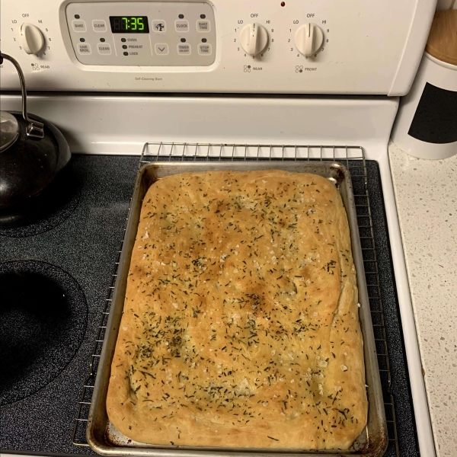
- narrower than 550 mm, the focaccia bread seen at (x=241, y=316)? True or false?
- True.
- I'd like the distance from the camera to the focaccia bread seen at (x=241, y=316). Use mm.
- 941 mm.
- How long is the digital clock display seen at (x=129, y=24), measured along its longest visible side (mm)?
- 59 mm.
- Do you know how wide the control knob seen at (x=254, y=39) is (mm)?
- 47 mm.
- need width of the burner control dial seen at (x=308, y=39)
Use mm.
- 48 mm.
